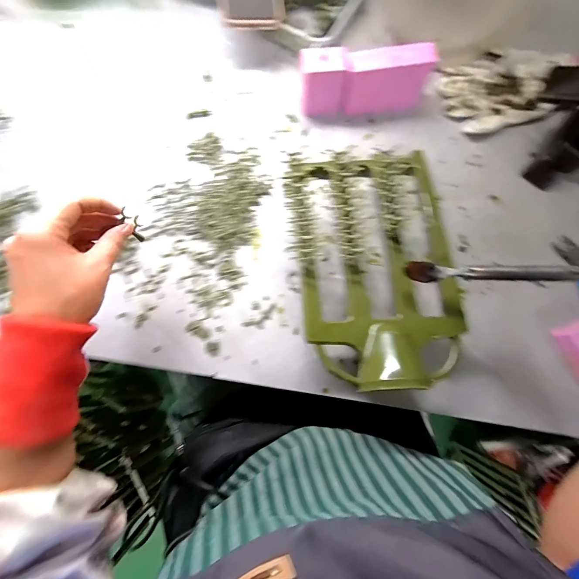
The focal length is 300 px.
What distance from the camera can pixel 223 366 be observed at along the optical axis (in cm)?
35.8

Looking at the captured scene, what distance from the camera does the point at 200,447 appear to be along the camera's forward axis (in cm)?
36.8

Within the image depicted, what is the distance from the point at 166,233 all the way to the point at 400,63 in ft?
1.19

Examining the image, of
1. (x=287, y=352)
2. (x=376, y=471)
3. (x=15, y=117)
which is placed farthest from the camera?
(x=15, y=117)

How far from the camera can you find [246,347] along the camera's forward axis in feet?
1.19

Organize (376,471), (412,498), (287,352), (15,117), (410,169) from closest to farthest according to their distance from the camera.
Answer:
(412,498) → (376,471) → (287,352) → (410,169) → (15,117)

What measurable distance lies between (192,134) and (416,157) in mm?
317

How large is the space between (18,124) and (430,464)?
0.69m

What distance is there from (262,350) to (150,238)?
0.21 meters

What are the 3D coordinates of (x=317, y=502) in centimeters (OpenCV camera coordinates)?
(2.6, 19.9, 28.0)

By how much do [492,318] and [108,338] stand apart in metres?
0.47

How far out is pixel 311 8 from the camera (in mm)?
471

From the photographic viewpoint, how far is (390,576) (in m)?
0.18

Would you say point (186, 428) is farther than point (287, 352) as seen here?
Yes

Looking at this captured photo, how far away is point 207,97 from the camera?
0.45 m

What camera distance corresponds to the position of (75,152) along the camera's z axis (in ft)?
1.43

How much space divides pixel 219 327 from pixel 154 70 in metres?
0.42

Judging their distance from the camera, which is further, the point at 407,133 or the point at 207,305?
the point at 407,133

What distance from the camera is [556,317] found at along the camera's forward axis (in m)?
0.35

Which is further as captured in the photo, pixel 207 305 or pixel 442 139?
pixel 442 139

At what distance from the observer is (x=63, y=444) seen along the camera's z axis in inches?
9.77

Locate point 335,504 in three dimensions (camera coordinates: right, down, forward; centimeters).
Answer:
(4.2, 19.5, 27.2)

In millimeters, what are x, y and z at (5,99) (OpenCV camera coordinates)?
(-422, -282, 444)
